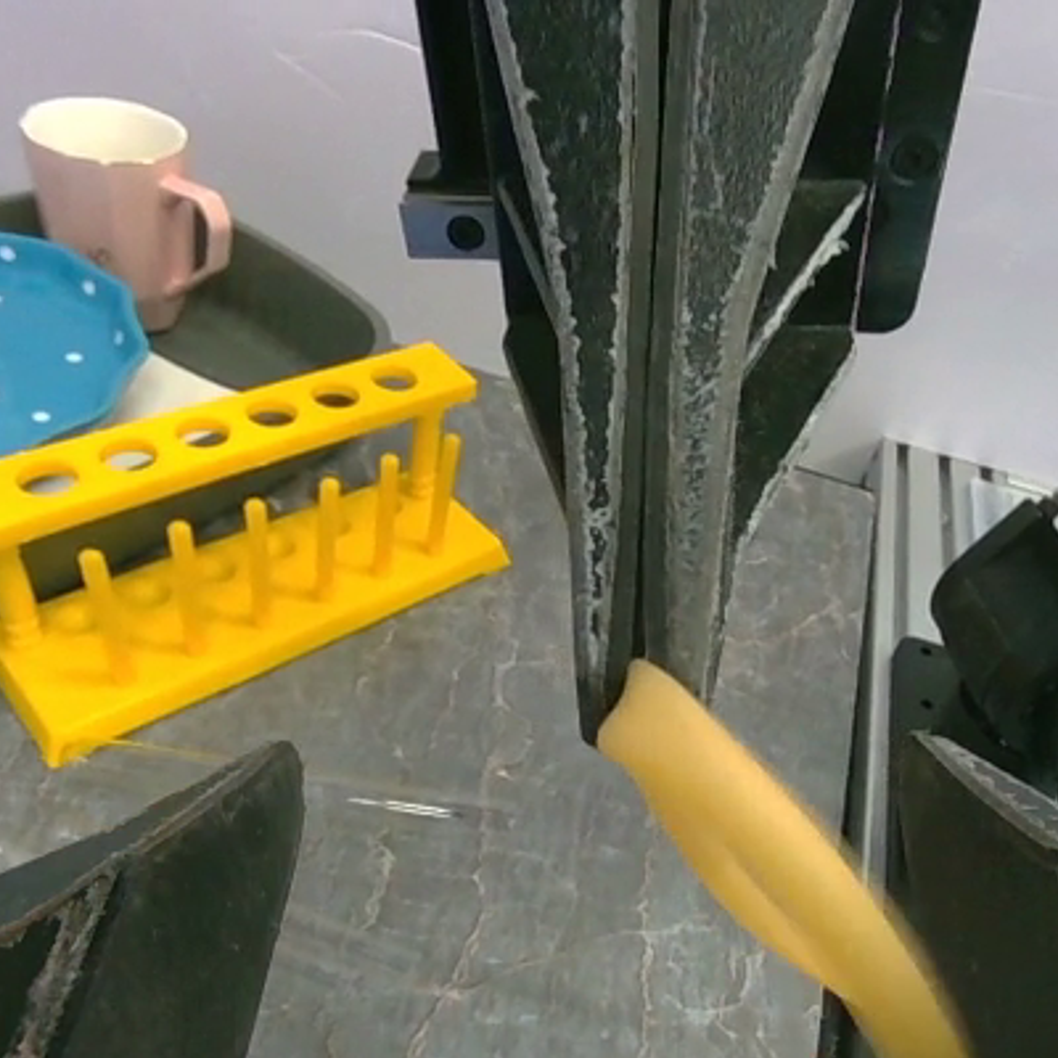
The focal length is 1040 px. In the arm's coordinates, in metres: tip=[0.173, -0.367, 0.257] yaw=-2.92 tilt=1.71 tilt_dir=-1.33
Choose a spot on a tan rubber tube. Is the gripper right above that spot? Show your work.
Tan rubber tube: at (802, 895)
Where the gripper would land: (601, 768)
Offset right in the image: about 0.011 m
Offset up in the image: about -0.049 m
Image right, in the arm's axes = (cos(yaw), sin(yaw)) = (cos(-2.92), sin(-2.92)) = (-0.976, -0.220)
Image up, in the arm's axes = (-sin(yaw), cos(yaw)) = (0.220, -0.976)
Move = offset right * image right + offset up * image up = 0.011 * (-0.976, -0.220) + (-0.049) * (0.220, -0.976) = (-0.022, 0.045) m
New position = tip + move = (0.173, -0.367) + (-0.022, 0.045) = (0.151, -0.322) m
Length of the move = sqrt((-0.022)^2 + 0.045^2) = 0.050 m
Lined up (within 0.02 m)? 0.050 >= 0.02, so no
